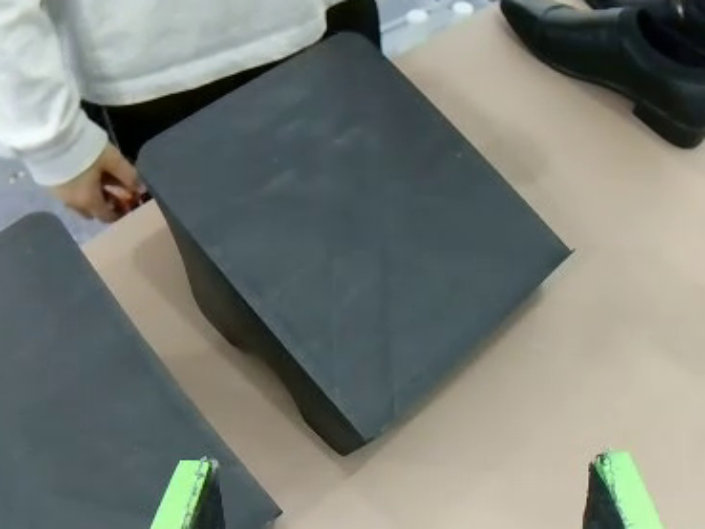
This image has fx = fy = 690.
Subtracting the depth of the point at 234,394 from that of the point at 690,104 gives 10.3 cm.
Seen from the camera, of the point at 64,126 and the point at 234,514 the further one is the point at 64,126.
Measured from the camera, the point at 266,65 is 69.6 cm away.
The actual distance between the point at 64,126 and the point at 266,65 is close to 23.1 cm.
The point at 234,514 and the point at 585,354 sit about 29.6 cm from each other.
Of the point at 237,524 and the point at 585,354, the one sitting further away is the point at 585,354.
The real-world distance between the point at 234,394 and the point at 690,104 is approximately 49.2 cm.
